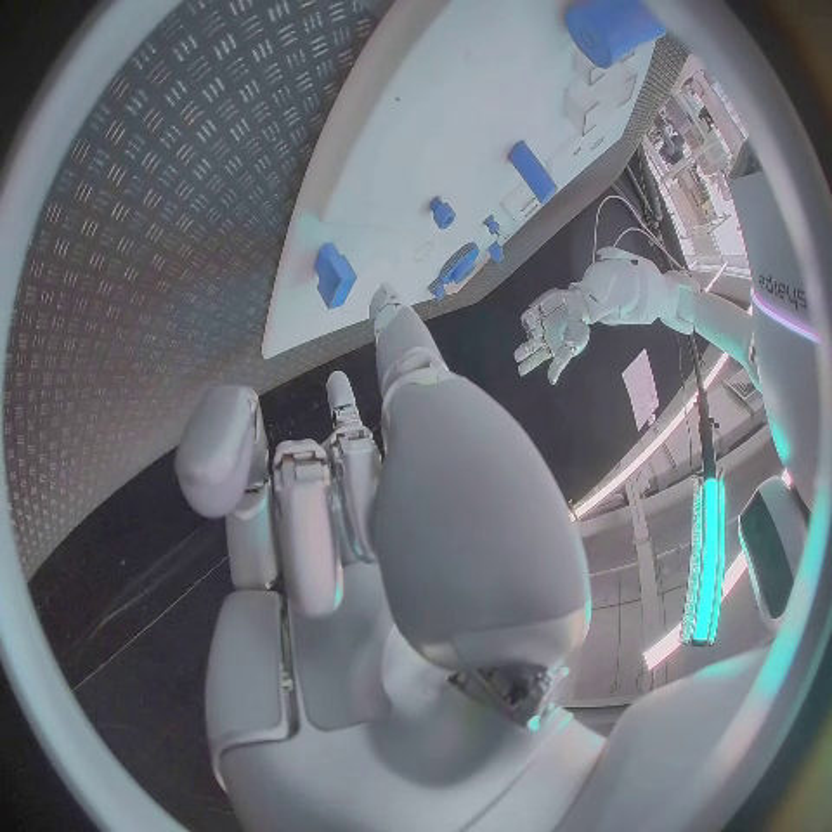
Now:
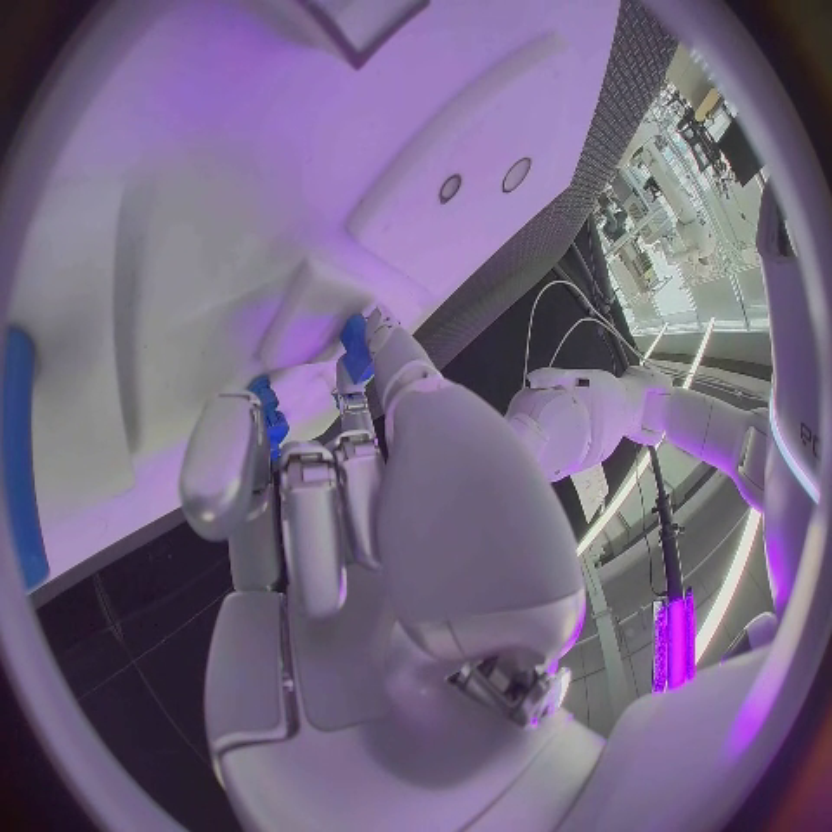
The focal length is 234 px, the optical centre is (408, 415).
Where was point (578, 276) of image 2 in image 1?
[631, 194]
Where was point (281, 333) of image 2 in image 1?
[514, 191]
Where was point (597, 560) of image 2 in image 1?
[642, 492]
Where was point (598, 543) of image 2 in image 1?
[645, 474]
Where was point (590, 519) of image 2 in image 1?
[640, 428]
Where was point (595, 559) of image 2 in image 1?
[640, 490]
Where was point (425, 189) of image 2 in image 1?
[568, 150]
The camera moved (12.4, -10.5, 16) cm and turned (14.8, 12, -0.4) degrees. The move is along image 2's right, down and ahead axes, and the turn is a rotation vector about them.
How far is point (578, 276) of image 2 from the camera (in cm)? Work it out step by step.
Match in image 1: (631, 194)
Lens distortion: too large to triangulate
Depth ≈ 52.9 cm
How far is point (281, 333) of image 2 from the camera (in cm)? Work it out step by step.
Match in image 1: (514, 191)
Lens distortion: too large to triangulate
Depth ≈ 9.2 cm
